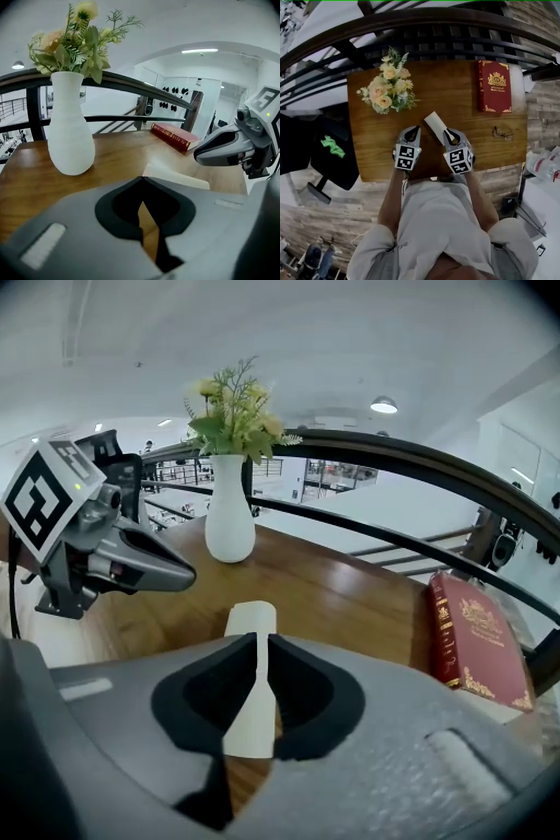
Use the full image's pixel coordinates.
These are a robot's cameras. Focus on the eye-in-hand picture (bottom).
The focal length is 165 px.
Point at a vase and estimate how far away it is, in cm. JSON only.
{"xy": [231, 521], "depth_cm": 29.0}
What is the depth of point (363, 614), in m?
0.230
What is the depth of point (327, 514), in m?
0.456
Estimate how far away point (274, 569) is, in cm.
32.4
